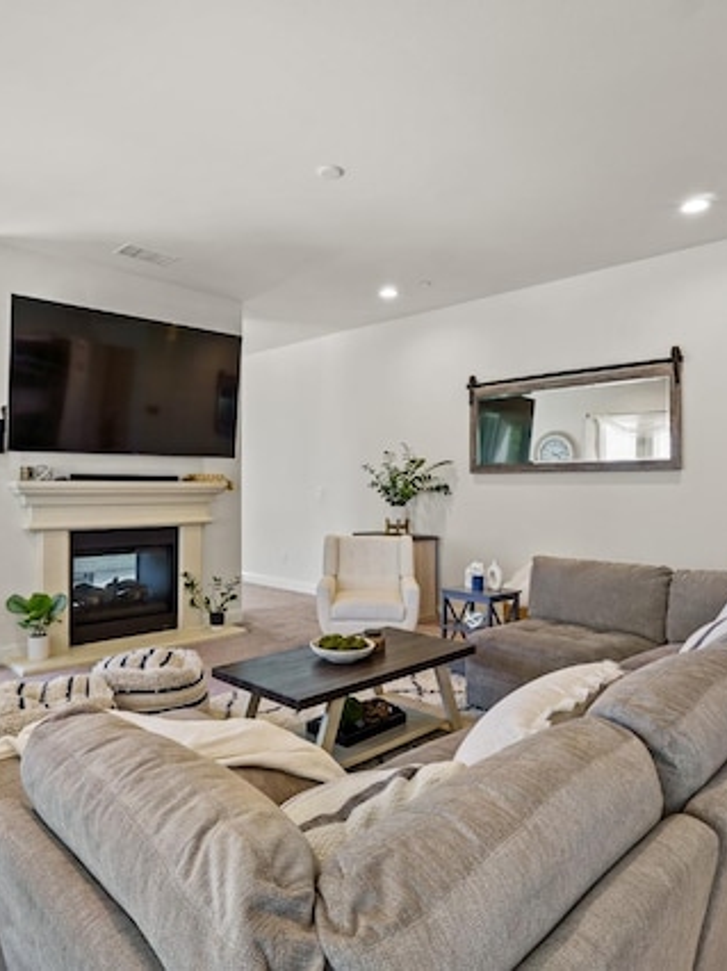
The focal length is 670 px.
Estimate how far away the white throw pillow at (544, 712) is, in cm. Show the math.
Edges: (456, 750), (623, 670)
Real size: about 41.5 cm
Size in the image = sqrt((623 - 456)^2 + (750 - 670)^2) = 185 px
Depth = focal length * real size / size in the image = 670 * 41.5 / 185 = 150.3 cm
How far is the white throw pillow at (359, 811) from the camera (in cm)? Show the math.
Edges: (313, 854), (455, 761)
Real size: about 29.3 cm
Size in the image = sqrt((455 - 313)^2 + (854 - 761)^2) = 170 px
Depth = focal length * real size / size in the image = 670 * 29.3 / 170 = 115.5 cm
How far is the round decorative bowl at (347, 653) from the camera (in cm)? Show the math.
Edges: (310, 650), (375, 650)
Real size: about 27.3 cm
Size in the image = 375 - 310 = 65 px
Depth = focal length * real size / size in the image = 670 * 27.3 / 65 = 281.4 cm
